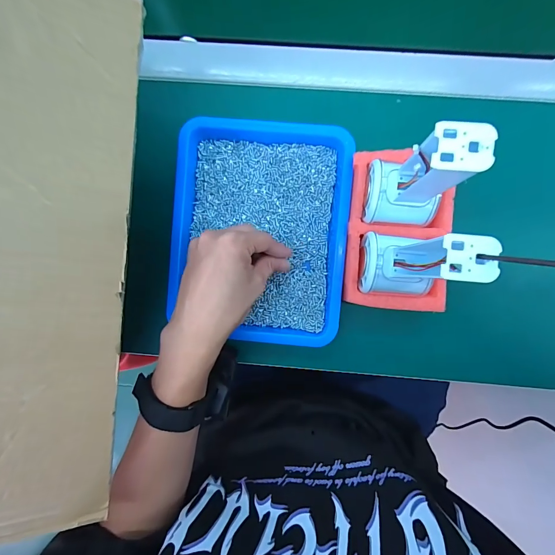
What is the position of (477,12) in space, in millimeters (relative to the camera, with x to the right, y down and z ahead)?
(479, -632, 772)

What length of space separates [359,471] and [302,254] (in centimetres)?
21.4

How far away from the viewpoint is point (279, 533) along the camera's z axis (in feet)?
0.862

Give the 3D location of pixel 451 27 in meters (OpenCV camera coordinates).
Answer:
(0.437, -0.629, 0.813)

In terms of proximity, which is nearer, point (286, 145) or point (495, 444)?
point (286, 145)

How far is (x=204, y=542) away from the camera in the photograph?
0.249m

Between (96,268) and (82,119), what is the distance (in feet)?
0.323

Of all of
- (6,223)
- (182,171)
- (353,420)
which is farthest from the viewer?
(353,420)

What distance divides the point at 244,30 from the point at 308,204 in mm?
779

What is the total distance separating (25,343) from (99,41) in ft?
0.665

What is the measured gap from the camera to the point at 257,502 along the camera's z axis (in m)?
0.297

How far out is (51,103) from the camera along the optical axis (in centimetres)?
20.7

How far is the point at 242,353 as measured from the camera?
341mm

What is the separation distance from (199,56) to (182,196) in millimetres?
162

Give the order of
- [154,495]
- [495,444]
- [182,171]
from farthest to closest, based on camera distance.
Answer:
[495,444] → [182,171] → [154,495]

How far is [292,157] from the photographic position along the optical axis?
13.10 inches

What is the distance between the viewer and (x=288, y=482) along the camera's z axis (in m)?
0.313

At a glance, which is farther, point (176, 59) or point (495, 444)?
point (495, 444)

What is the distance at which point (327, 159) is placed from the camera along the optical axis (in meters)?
0.330

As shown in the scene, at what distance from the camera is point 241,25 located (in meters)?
0.843

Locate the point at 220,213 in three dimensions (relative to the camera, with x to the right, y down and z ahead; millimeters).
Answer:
(-60, -67, 340)

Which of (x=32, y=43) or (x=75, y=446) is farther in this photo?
(x=75, y=446)

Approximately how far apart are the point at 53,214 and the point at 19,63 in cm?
9.3
